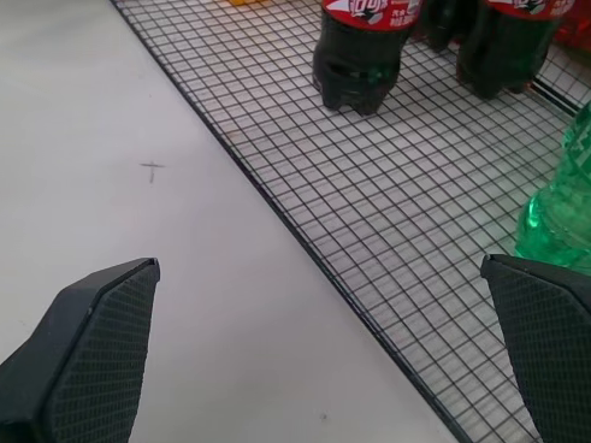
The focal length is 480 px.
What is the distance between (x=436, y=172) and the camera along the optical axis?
1.071 feet

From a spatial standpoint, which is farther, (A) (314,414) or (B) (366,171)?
(B) (366,171)

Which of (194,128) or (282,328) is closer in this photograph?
(282,328)

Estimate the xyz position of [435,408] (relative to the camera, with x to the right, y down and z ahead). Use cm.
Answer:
(6.5, 8.7, 21.6)

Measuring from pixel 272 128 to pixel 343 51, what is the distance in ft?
0.23

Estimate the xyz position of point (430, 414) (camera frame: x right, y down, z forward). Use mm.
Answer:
(62, 89, 215)

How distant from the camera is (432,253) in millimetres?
280

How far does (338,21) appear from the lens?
30.0 cm

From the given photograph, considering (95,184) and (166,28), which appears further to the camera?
(166,28)

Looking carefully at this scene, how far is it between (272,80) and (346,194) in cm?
12.6

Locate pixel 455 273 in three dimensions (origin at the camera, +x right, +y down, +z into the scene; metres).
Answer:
(0.091, 0.030, 0.272)

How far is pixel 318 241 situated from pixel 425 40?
0.825 ft

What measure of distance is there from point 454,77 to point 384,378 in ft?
0.92

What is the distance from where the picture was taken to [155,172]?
29.1 cm

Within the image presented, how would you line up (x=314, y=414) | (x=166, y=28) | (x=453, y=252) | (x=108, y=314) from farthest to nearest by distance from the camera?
(x=166, y=28) > (x=453, y=252) > (x=314, y=414) > (x=108, y=314)

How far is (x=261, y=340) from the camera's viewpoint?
0.746ft

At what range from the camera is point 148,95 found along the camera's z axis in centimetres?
34.0

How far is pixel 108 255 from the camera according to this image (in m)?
0.25

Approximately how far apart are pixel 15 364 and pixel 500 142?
1.182ft

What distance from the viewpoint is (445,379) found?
227 mm

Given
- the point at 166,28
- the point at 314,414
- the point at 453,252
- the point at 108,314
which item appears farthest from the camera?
the point at 166,28

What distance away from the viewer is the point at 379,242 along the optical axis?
27.9cm

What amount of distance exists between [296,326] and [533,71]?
0.939 feet
